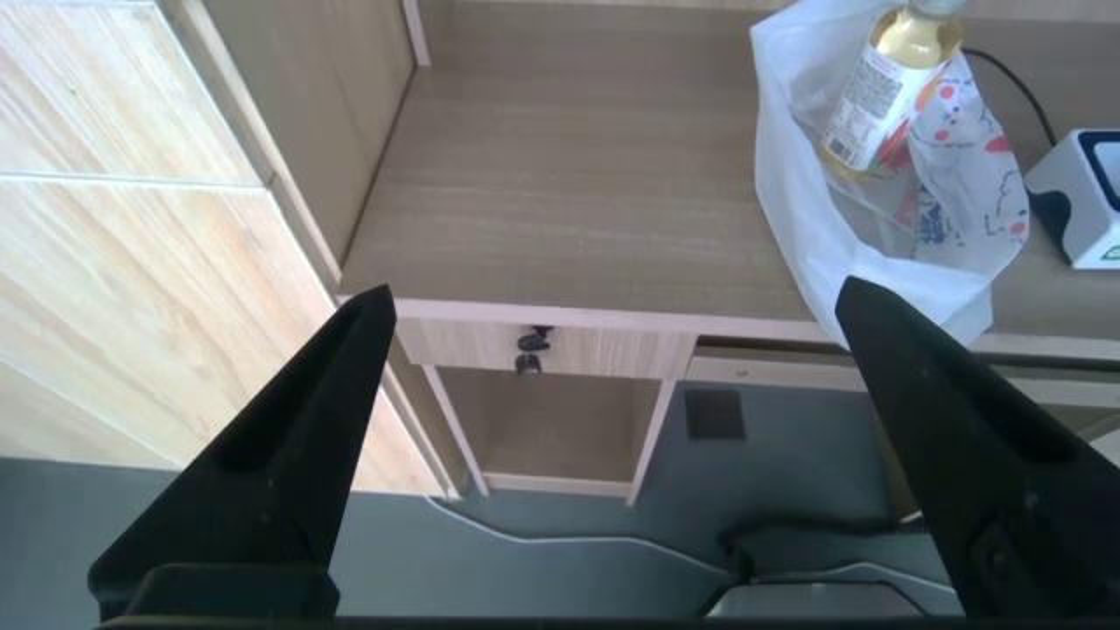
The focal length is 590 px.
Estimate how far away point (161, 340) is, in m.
0.61
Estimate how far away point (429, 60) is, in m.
0.66
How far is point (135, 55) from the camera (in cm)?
32.5
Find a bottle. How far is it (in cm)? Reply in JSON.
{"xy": [916, 37], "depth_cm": 45.4}
